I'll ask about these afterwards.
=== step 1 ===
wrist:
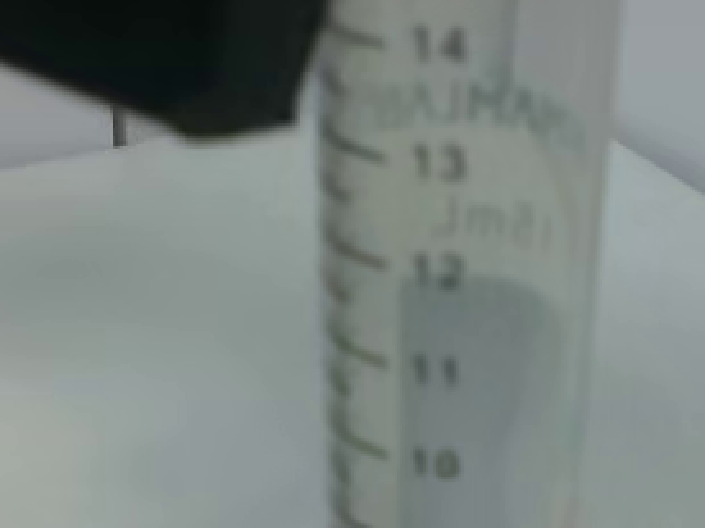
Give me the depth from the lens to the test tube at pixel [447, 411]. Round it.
3 inches.
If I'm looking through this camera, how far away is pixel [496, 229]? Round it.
3 inches.
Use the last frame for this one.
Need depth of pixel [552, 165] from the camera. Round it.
3 inches.
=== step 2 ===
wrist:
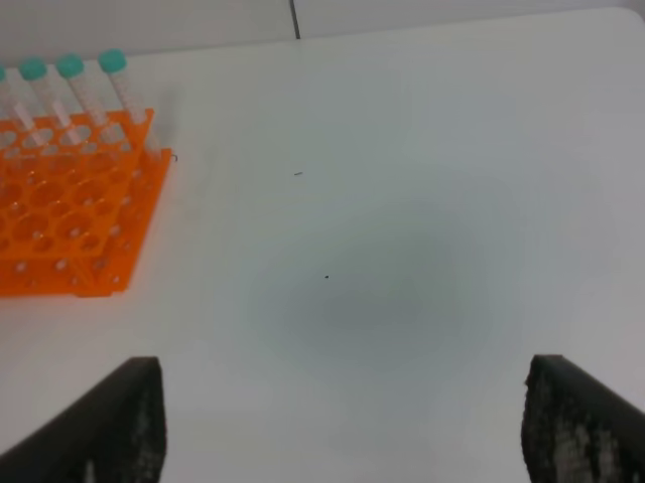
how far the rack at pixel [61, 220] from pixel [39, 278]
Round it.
2 inches.
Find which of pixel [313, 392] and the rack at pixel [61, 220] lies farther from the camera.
The rack at pixel [61, 220].
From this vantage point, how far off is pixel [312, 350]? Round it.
17 inches.
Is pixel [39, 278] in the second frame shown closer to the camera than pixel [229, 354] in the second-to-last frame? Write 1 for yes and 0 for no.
1
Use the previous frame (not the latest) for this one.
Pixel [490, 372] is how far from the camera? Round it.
3 inches.
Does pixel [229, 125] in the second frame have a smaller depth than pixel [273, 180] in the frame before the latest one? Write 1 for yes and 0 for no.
1
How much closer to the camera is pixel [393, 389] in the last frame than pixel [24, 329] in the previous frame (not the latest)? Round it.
11 inches.
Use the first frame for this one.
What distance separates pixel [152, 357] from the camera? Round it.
26 inches.
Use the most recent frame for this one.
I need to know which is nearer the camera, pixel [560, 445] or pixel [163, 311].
Pixel [560, 445].
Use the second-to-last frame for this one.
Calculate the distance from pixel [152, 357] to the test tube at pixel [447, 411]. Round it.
23 inches.
